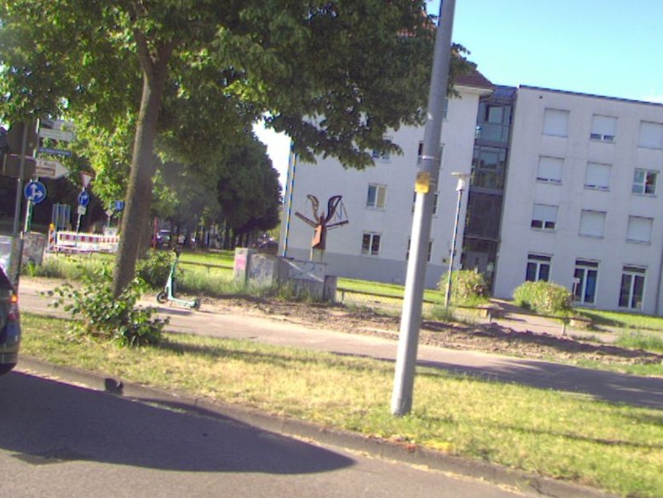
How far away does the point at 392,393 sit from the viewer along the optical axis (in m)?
9.61

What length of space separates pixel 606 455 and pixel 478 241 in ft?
139

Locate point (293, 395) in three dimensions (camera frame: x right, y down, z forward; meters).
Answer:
(-0.39, 1.46, 8.51)

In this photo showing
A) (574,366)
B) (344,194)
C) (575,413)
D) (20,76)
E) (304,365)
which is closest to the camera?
(575,413)

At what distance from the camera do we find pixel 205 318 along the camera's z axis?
16700mm

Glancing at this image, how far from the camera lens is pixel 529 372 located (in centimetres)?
1338

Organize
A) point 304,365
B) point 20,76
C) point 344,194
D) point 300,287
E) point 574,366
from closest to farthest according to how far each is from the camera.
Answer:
1. point 304,365
2. point 20,76
3. point 574,366
4. point 300,287
5. point 344,194

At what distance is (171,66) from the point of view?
14.4 metres

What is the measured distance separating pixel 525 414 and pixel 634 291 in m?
42.7

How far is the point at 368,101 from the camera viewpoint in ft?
34.4

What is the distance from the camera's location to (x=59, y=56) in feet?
48.5

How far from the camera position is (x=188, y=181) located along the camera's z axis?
77.3 feet

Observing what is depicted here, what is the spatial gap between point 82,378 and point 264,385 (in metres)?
1.93

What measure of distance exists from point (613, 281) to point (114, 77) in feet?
134

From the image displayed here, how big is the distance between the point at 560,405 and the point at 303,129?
4916 mm

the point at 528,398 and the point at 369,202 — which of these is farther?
the point at 369,202

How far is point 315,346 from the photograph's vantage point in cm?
1376

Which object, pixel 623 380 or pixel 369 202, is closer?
pixel 623 380

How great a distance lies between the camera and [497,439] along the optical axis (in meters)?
7.45

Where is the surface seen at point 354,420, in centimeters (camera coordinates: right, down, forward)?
(22, 151, 759)

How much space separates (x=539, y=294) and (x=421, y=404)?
31.9 metres

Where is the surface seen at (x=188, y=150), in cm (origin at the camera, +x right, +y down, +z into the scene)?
(-245, -162, 1447)

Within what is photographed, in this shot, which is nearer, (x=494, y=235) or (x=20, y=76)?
(x=20, y=76)
